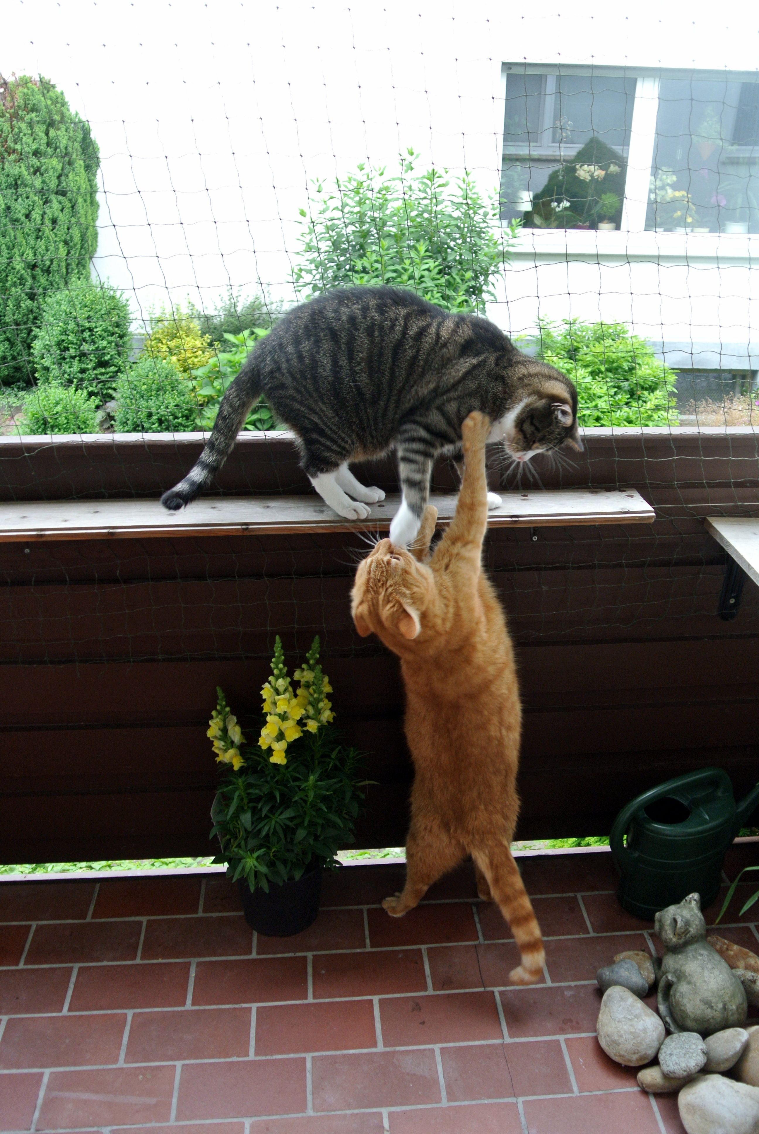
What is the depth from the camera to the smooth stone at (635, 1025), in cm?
176.5
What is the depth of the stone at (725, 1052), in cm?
151.8
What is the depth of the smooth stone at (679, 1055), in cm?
149.4
